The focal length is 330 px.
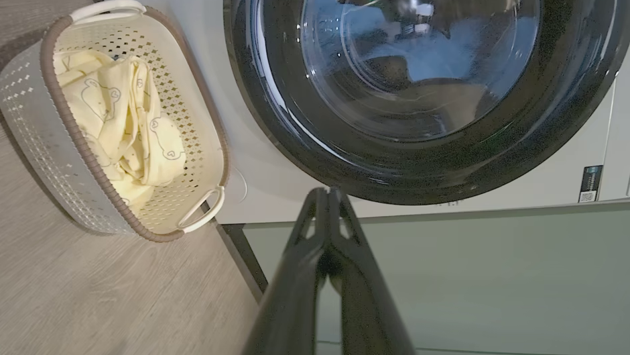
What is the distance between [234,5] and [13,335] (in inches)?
19.14

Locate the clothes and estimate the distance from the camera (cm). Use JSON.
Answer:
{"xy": [122, 117], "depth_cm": 42.8}

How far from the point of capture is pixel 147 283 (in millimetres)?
586

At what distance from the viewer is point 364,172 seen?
0.504 m

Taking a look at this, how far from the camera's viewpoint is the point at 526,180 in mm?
470

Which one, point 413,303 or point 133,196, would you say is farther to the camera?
point 413,303

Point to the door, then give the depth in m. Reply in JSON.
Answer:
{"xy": [430, 49], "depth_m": 0.428}

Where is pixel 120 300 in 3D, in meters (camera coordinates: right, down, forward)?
(-0.305, 0.192, 0.536)

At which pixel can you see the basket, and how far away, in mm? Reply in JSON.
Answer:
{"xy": [35, 117], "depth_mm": 358}

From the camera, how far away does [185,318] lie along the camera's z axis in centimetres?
66.5

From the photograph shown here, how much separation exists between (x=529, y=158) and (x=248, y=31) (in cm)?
41.3

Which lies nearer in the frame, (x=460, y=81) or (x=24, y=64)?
(x=24, y=64)

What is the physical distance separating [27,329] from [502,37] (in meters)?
0.693

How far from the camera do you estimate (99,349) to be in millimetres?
499

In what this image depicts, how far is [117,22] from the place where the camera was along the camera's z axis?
0.422m

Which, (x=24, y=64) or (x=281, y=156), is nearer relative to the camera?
(x=24, y=64)

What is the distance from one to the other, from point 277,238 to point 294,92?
34.3 centimetres

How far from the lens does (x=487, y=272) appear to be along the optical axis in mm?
594

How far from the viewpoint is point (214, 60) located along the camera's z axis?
509 mm

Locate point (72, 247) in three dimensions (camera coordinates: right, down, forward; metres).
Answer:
(-0.339, 0.098, 0.472)
